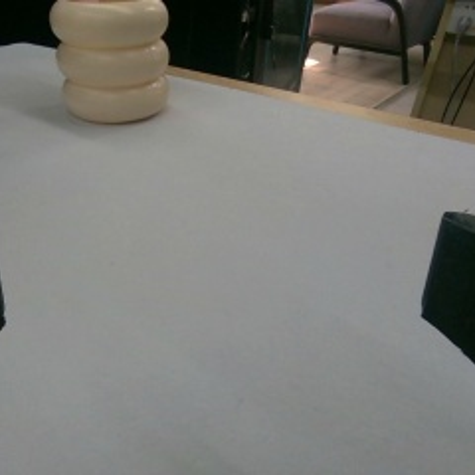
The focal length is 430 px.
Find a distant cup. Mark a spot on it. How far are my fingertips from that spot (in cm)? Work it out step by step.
Where the fingertips would meet: pixel (215, 262), depth ≈ 11.2 cm
Distant cup: pixel (111, 62), depth ≈ 35.9 cm
Forward = object depth − fingertip depth = 35.9 − 11.2 = 24.7 cm
Right of the fingertips ≈ -6.7 cm
Down from the fingertips ≈ -15.3 cm
Total distance = √(forward² + right² + down²) = √(24.7² + (-6.7)² + (-15.3)²) = 29.8 cm
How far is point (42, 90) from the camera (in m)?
0.485
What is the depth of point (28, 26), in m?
1.001
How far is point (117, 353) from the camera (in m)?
0.180
